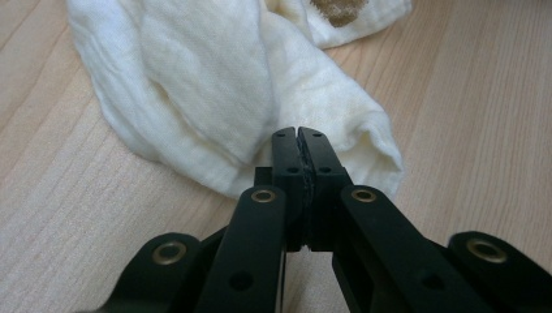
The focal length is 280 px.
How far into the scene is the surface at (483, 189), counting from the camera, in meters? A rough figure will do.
0.12
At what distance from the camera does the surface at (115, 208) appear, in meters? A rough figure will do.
0.10
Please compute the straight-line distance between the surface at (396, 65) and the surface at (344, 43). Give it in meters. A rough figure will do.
0.03
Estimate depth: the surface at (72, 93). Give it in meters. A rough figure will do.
0.11
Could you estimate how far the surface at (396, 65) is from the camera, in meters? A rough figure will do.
0.14
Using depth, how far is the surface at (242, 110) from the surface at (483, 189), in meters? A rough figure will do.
0.11
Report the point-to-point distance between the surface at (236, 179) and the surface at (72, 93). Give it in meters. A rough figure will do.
0.07
